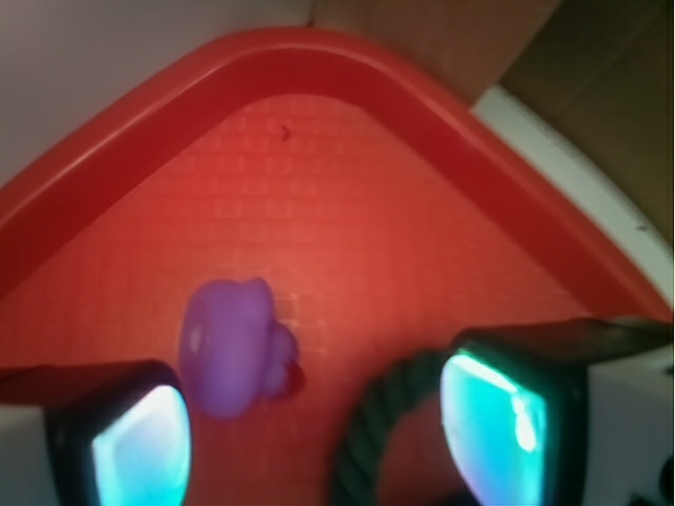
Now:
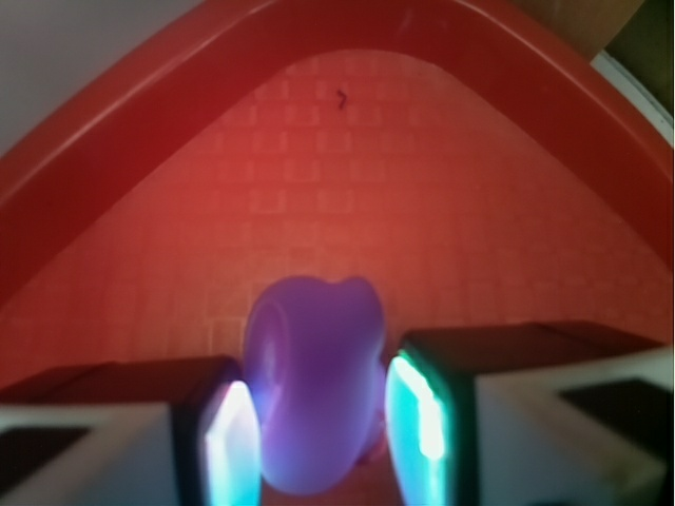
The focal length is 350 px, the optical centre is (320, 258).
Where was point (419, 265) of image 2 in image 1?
[339, 256]
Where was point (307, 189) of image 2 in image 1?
[258, 200]
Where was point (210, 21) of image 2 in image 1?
[186, 74]
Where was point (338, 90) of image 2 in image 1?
[283, 125]
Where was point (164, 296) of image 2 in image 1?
[148, 278]
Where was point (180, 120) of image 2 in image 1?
[162, 146]
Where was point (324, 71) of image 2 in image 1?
[273, 110]
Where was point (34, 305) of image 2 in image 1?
[45, 284]
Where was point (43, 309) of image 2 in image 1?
[52, 288]
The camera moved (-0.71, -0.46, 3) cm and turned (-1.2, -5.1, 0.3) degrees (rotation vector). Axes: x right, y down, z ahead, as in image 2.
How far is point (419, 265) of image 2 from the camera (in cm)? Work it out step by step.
Same point in image 1: (339, 256)
Lens distortion: small
Corrected for the turn = (339, 256) rotated by (1.2, 5.1, -0.3) degrees = (370, 248)
Disparity in x = 370 - 419 = -49 px
Pixels from centre = 370 - 320 = 50 px
Depth = (focal length · move right - pixels from centre · move ahead) / disparity = (350 · (-0.71) - 50 · 3) / (-49) = (-248.5 - 150) / (-49) = -398.5 / (-49) = 8.1 cm
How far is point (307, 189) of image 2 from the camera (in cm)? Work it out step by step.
Same point in image 1: (258, 200)
Lens distortion: small
Corrected for the turn = (258, 200) rotated by (1.2, 5.1, -0.3) degrees = (289, 193)
Disparity in x = 289 - 307 = -18 px
Pixels from centre = 289 - 320 = -31 px
Depth = (focal length · move right - pixels from centre · move ahead) / disparity = (350 · (-0.71) - (-31) · 3) / (-18) = (-248.5 - (-93)) / (-18) = -155.5 / (-18) = 8.6 cm
